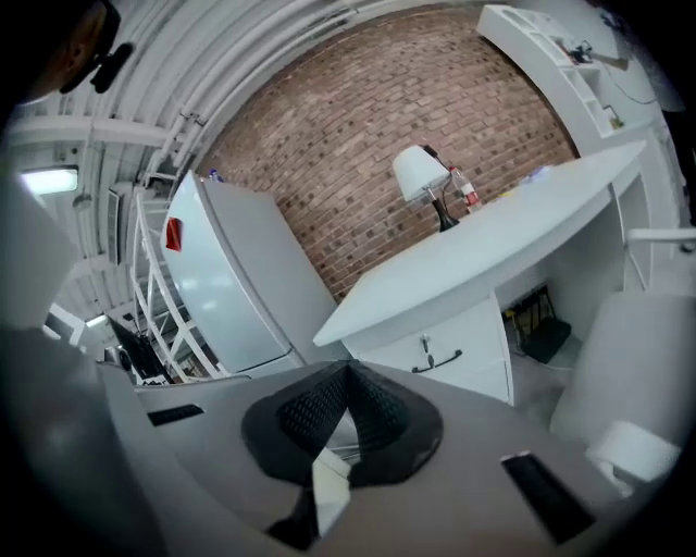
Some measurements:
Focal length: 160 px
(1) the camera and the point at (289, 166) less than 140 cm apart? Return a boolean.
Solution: true
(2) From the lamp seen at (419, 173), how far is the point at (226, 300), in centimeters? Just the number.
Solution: 83.8
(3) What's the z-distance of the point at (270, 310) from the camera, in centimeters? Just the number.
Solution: 54.2
